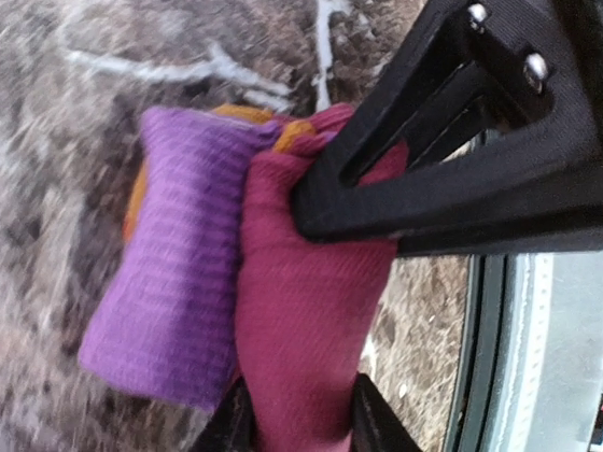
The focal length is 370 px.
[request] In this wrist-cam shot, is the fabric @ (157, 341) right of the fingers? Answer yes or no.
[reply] no
